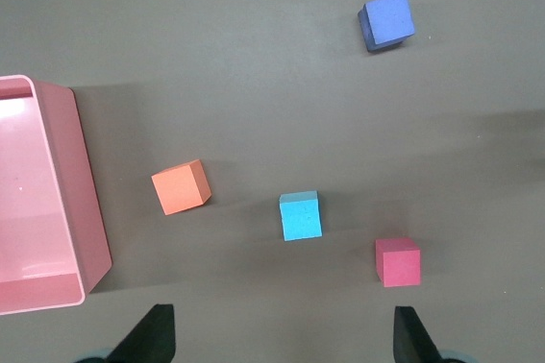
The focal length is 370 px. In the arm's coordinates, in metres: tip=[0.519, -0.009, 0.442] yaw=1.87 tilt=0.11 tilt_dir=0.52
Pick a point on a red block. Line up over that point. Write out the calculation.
Red block: pixel (397, 255)
Where the gripper would land: (296, 157)
Error right in the image ≈ 0.154 m
Error up in the image ≈ -0.149 m
Image right, in the arm's axes = (cos(yaw), sin(yaw)) = (cos(1.87), sin(1.87)) = (-0.295, 0.956)
Image up, in the arm's axes = (-sin(yaw), cos(yaw)) = (-0.956, -0.295)
Move = error right × image right + error up × image up = 0.154 × (-0.295, 0.956) + (-0.149) × (-0.956, -0.295) = (0.097, 0.191) m
Target = tip + move = (0.519, -0.009) + (0.097, 0.191) = (0.616, 0.182) m
Length of the move = √(0.097² + 0.191²) = 0.214 m
Lined up already (within 0.02 m)? 0.214 ≥ 0.02, so no
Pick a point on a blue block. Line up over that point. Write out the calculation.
Blue block: pixel (299, 207)
Where the gripper would land: (296, 157)
Error right in the image ≈ 0.003 m
Error up in the image ≈ -0.066 m
Image right, in the arm's axes = (cos(yaw), sin(yaw)) = (cos(1.87), sin(1.87)) = (-0.295, 0.956)
Image up, in the arm's axes = (-sin(yaw), cos(yaw)) = (-0.956, -0.295)
Move = error right × image right + error up × image up = 0.003 × (-0.295, 0.956) + (-0.066) × (-0.956, -0.295) = (0.062, 0.022) m
Target = tip + move = (0.519, -0.009) + (0.062, 0.022) = (0.581, 0.013) m
Length of the move = √(0.062² + 0.022²) = 0.066 m
Lined up already (within 0.02 m)? 0.066 ≥ 0.02, so no
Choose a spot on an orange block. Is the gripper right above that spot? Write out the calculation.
Orange block: pixel (182, 186)
Where the gripper would land: (296, 157)
Error right in the image ≈ -0.168 m
Error up in the image ≈ -0.029 m
Image right, in the arm's axes = (cos(yaw), sin(yaw)) = (cos(1.87), sin(1.87)) = (-0.295, 0.956)
Image up, in the arm's axes = (-sin(yaw), cos(yaw)) = (-0.956, -0.295)
Move = error right × image right + error up × image up = -0.168 × (-0.295, 0.956) + (-0.029) × (-0.956, -0.295) = (0.077, -0.152) m
Target = tip + move = (0.519, -0.009) + (0.077, -0.152) = (0.596, -0.161) m
Length of the move = √(0.077² + (-0.152)²) = 0.170 m
Lined up (within 0.02 m)? 0.170 ≥ 0.02, so no
